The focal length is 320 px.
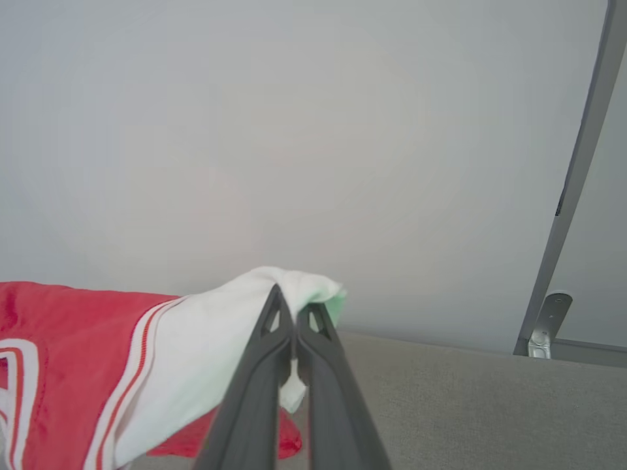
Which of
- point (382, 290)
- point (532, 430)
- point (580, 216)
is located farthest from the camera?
point (382, 290)

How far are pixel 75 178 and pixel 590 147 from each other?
2.564 ft

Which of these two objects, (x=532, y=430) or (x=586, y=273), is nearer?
(x=532, y=430)

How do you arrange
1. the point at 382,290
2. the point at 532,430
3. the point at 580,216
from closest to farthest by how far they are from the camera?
the point at 532,430 < the point at 580,216 < the point at 382,290

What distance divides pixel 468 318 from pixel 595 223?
0.260m

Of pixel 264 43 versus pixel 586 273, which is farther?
pixel 586 273

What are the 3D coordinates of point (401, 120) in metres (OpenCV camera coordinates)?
(0.111, -0.145, 0.413)

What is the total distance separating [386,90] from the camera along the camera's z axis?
39.2cm

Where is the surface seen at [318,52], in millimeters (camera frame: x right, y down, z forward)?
(6, -217, 380)

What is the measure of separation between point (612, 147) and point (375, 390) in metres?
0.426

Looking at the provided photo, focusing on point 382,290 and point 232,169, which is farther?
point 382,290

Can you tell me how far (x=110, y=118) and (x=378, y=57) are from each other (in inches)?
17.10

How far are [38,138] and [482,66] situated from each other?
67.8 centimetres

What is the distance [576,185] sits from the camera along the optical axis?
0.438 metres

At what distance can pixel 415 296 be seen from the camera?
2.056 ft

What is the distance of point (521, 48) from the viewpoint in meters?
0.335

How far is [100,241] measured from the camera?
23.72 inches

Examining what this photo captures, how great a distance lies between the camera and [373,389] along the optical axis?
44.8 centimetres

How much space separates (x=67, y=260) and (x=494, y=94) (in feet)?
2.531

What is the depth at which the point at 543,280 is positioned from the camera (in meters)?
0.541

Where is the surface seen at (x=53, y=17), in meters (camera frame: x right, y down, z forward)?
(-0.353, -0.298, 0.397)

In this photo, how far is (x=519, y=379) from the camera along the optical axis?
0.431 metres

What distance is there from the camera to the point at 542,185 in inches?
17.11
